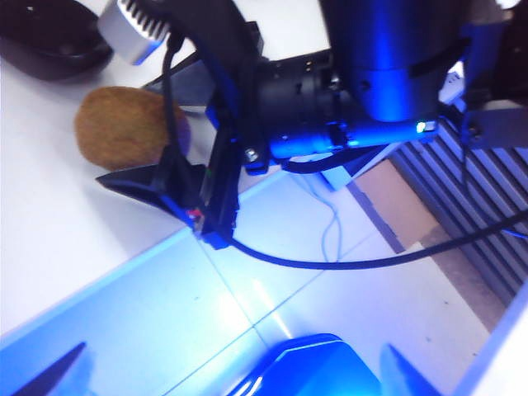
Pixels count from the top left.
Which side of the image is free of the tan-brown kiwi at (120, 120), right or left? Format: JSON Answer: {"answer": "right"}
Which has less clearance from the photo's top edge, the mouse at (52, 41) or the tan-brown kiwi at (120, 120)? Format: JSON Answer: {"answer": "the mouse"}
